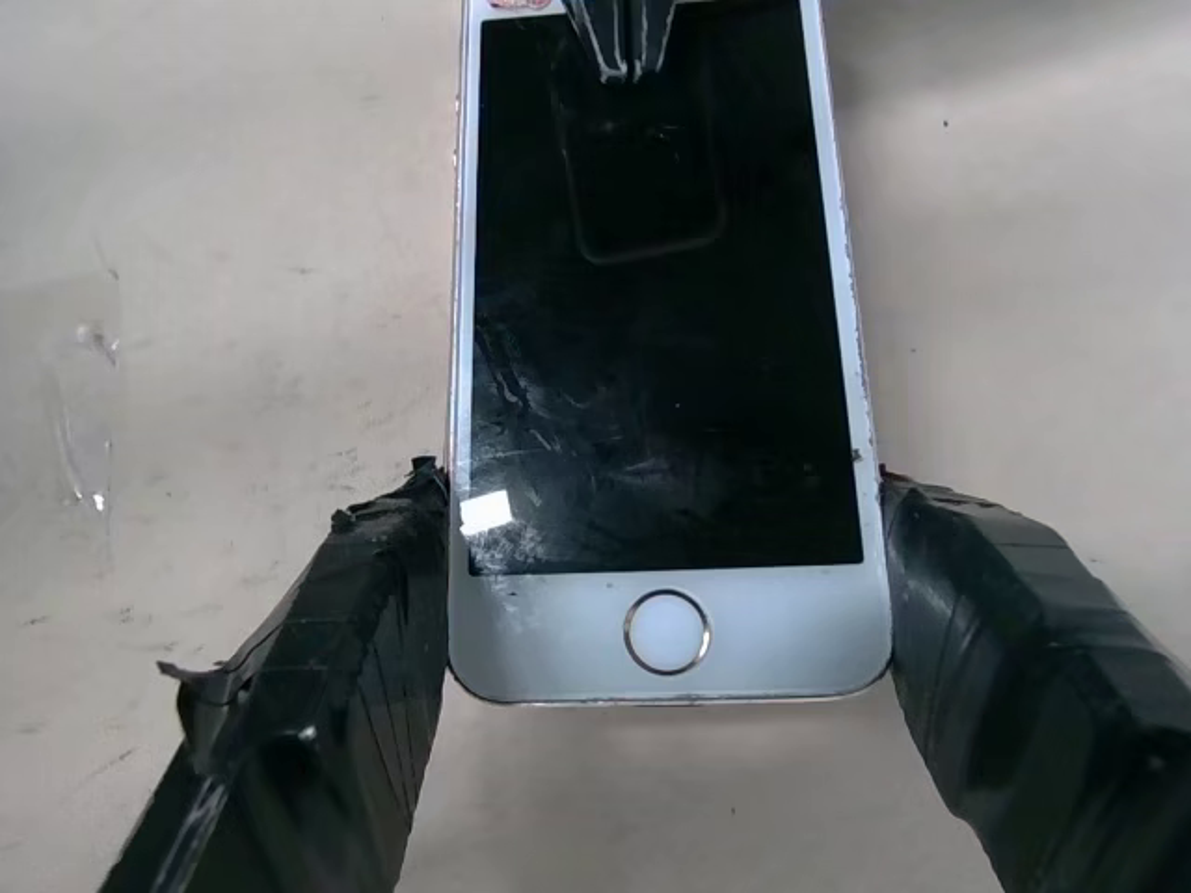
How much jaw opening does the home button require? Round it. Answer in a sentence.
From the image, the width of the home button is estimated at 1 centimetre.
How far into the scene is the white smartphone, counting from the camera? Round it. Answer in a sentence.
The camera is separated from the white smartphone by 9 centimetres.
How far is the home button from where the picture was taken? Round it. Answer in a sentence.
As far as I can tell, the home button is 9 centimetres from the camera.
